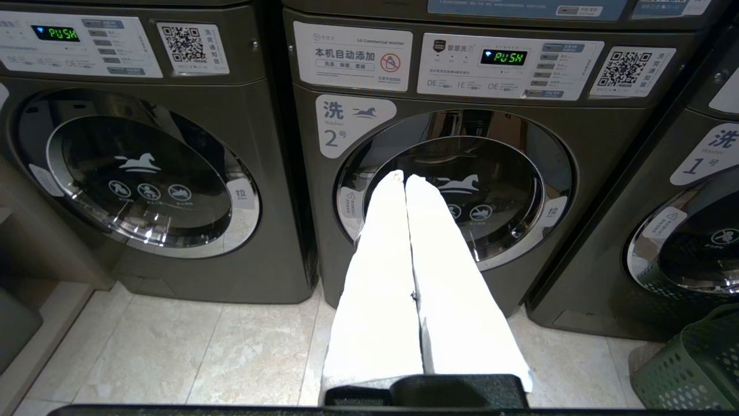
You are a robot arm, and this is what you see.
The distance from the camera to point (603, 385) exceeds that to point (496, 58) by 57.0 cm.
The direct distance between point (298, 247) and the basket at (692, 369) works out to 106.3 cm.
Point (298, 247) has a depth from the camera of 111.5 cm.
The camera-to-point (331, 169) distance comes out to 81.9 cm.
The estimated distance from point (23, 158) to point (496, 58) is 103.6 cm.
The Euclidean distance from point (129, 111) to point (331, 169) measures 40.9 cm.
